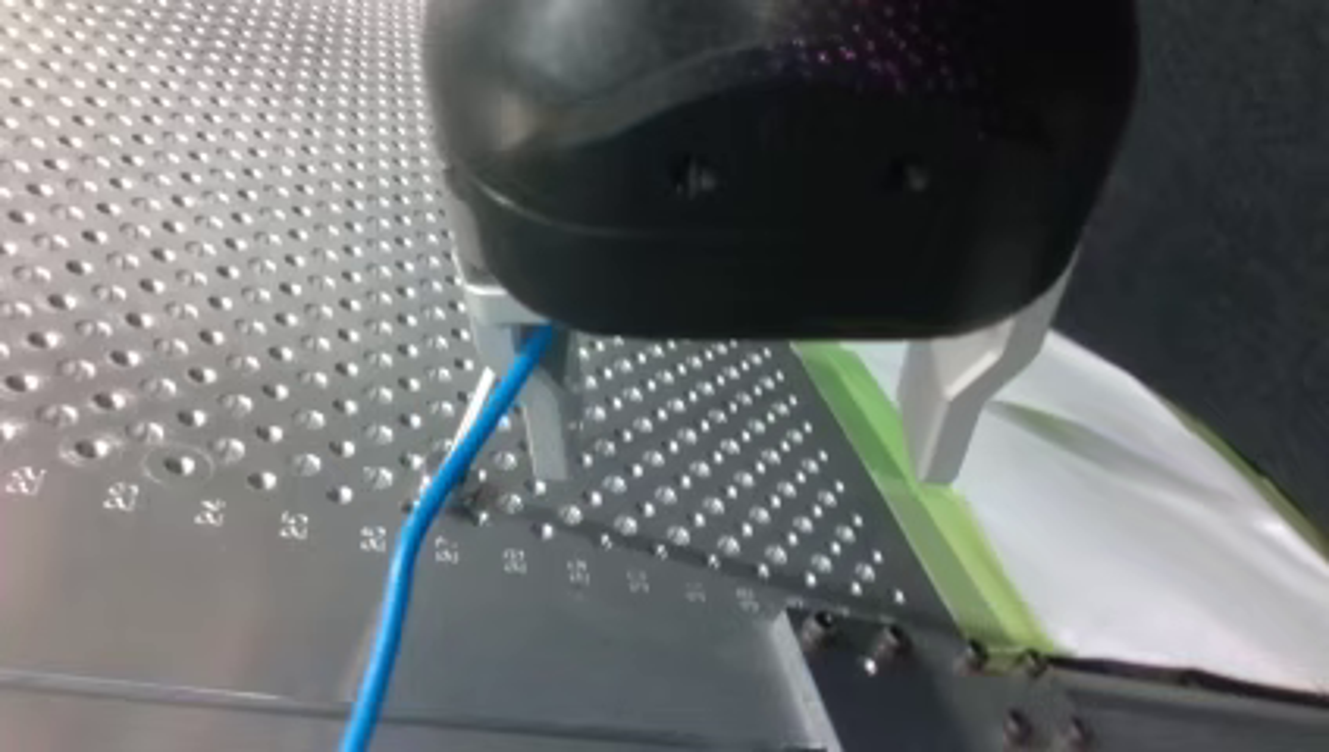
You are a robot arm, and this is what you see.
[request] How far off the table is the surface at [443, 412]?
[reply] ~0.0 cm
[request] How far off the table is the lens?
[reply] ~18.3 cm
